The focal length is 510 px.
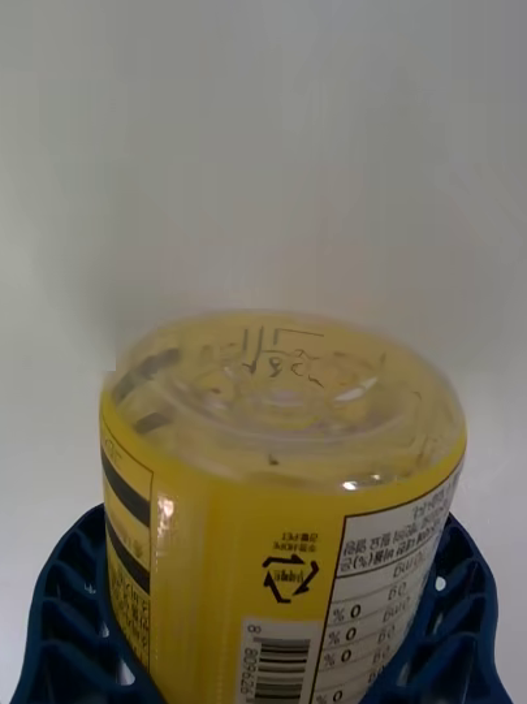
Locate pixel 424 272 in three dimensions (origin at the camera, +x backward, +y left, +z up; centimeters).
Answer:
(-13.5, -4.3, 2.1)

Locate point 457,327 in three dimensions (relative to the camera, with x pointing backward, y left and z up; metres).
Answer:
(-0.138, -0.052, 0.007)

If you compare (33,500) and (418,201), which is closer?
(418,201)

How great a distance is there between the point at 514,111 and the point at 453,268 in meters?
0.040

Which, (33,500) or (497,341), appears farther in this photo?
(33,500)

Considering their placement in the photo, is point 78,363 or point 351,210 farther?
point 78,363

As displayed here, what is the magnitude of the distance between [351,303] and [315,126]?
48mm

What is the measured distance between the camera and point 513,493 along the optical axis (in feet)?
0.490

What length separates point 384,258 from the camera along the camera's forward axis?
136 mm

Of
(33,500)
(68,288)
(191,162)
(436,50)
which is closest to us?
(436,50)

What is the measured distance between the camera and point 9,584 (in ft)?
0.680

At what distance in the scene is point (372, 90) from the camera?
12.4 cm

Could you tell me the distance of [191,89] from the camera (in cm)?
13.3

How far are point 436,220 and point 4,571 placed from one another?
207 millimetres

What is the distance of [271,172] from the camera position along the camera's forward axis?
0.136 metres

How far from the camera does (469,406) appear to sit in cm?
14.4

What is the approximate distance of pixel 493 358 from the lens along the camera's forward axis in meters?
0.139

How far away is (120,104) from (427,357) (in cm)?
11.0

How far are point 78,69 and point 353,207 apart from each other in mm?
86

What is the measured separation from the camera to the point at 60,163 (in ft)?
0.485

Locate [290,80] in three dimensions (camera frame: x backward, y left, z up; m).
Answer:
(-0.128, -0.007, 0.070)

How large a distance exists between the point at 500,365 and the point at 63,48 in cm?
14.9

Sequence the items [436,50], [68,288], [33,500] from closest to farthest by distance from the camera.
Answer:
[436,50] → [68,288] → [33,500]
